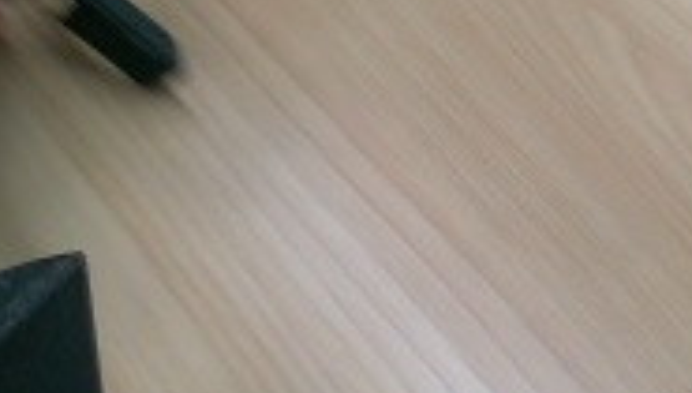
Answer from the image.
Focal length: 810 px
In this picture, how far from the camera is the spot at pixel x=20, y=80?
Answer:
about 28.8 cm
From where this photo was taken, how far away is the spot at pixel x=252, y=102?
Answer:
about 27.6 cm
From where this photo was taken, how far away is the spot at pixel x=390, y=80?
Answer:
about 27.7 cm
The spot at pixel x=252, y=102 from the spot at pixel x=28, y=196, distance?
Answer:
about 7.7 cm
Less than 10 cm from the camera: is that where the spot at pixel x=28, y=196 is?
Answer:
no
